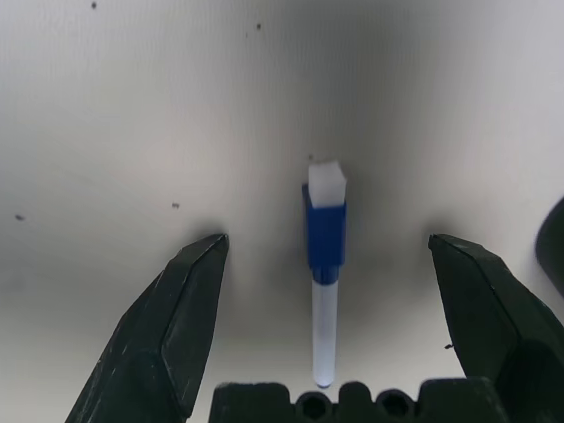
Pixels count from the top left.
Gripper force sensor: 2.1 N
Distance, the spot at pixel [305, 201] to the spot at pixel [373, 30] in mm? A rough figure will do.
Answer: 48 millimetres
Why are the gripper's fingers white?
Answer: The gripper's fingers are actually black, not white.
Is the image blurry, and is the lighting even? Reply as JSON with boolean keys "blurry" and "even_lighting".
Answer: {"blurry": true, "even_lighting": false}
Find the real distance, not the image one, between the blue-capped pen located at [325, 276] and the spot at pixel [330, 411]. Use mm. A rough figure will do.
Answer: 67 millimetres
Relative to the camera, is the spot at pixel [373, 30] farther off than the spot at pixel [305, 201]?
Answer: no
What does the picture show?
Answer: A white pen with a blue cap and a white tip on the cap lies on a pale, speckled surface between two dark gripper fingers.
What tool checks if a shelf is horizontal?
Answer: A spirit level
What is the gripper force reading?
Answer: The gripper force sensor reads 2.1 N.
